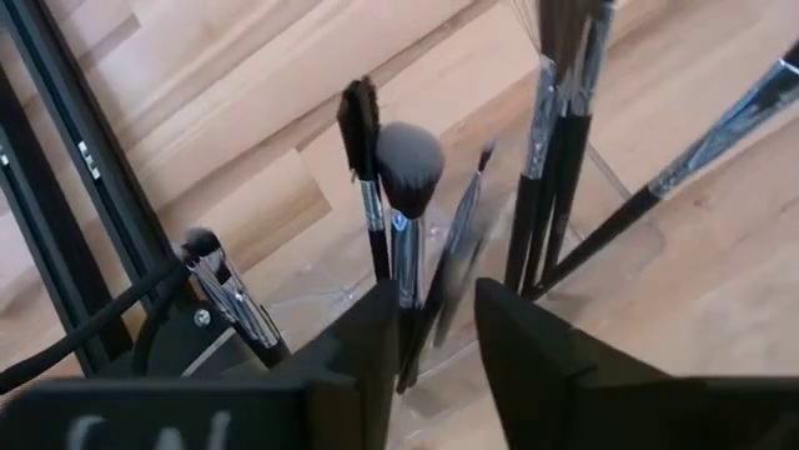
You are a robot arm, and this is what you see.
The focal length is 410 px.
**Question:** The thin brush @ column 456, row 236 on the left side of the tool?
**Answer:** no

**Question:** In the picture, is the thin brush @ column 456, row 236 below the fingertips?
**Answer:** no

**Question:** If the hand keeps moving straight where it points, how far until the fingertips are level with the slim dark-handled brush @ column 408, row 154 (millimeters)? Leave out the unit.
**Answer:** 17

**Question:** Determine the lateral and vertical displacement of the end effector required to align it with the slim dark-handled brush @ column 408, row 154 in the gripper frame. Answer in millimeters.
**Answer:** 8 to the left and 36 up

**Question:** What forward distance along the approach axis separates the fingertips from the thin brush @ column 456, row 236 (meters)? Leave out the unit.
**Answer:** 0.107

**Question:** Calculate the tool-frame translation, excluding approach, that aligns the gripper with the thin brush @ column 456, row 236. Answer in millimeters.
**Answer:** 18 to the right and 23 down

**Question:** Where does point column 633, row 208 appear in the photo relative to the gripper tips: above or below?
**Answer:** above

